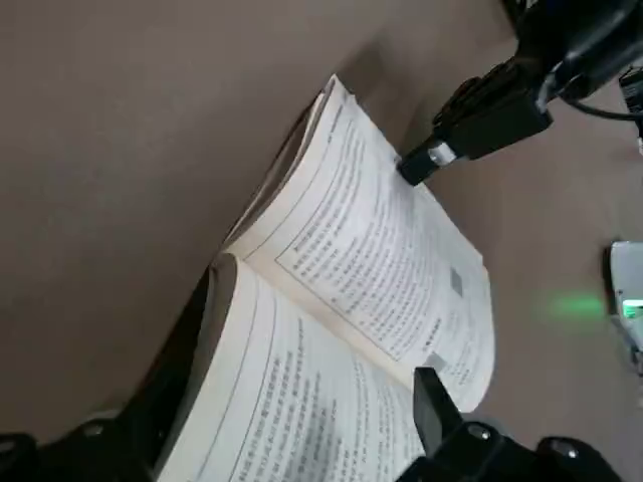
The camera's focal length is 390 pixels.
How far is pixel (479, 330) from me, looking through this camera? 13in
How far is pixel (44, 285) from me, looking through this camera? 6in
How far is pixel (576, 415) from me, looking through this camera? 20in
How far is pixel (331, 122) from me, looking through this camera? 10in
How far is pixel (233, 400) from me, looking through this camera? 5in
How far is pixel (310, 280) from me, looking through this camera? 9in
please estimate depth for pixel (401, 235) 11in
